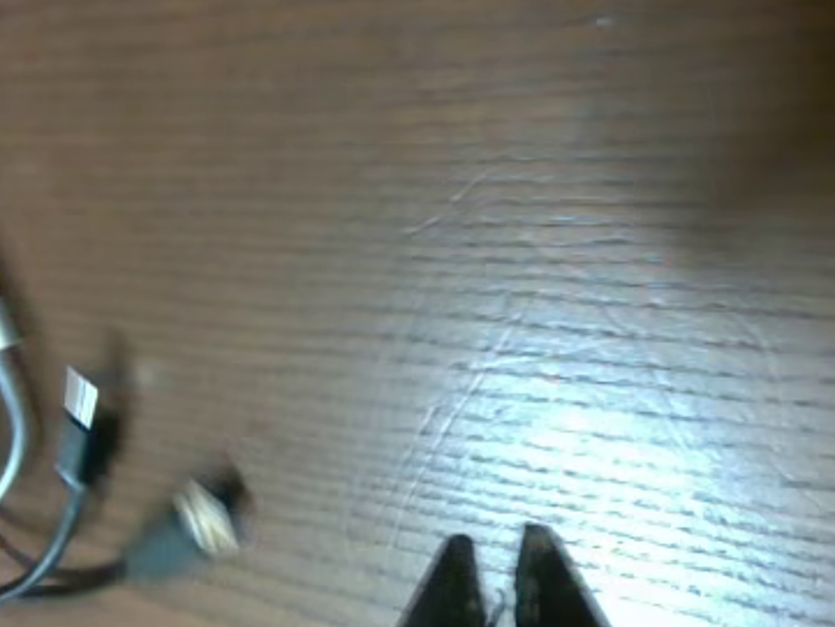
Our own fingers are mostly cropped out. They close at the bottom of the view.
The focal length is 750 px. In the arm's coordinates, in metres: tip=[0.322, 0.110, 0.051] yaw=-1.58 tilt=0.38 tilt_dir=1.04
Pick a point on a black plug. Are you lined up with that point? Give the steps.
Black plug: at (195, 535)
Going straight down, the gripper lands at: (581, 437)
Error right in the picture ≈ -0.103 m
Error up in the picture ≈ -0.043 m
Picture right, in the arm's axes = (cos(yaw), sin(yaw)) = (cos(-1.58), sin(-1.58)) = (-0.009, -1.000)
Picture up, in the arm's axes = (-sin(yaw), cos(yaw)) = (1.000, -0.009)
Move = error right × picture right + error up × picture up = -0.103 × (-0.009, -1.000) + (-0.043) × (1.000, -0.009) = (-0.042, 0.103) m
Goal = tip + move = (0.322, 0.110) + (-0.042, 0.103) = (0.280, 0.213) m
Length of the move = √((-0.042)² + 0.103²) = 0.111 m
Lined up (within 0.02 m)? 0.111 ≥ 0.02, so no
